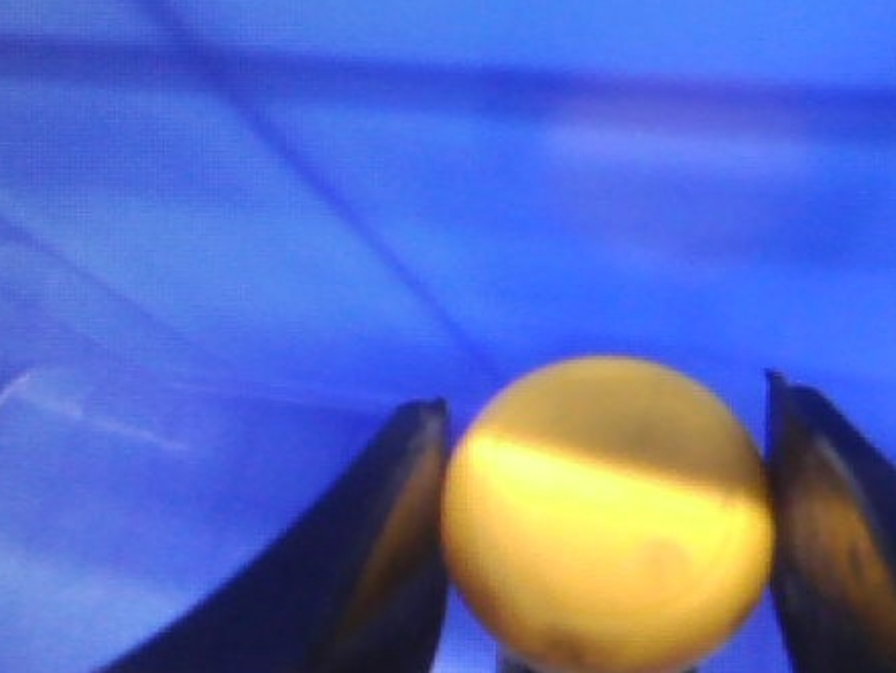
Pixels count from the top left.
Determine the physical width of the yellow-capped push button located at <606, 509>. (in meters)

Maybe 0.036 meters.

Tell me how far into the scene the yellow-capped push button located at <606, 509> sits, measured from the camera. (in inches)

4.2 inches.

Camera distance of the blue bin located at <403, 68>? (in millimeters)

About 91 millimeters.

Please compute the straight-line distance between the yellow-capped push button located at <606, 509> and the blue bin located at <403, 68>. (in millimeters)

My estimate is 51 millimeters.

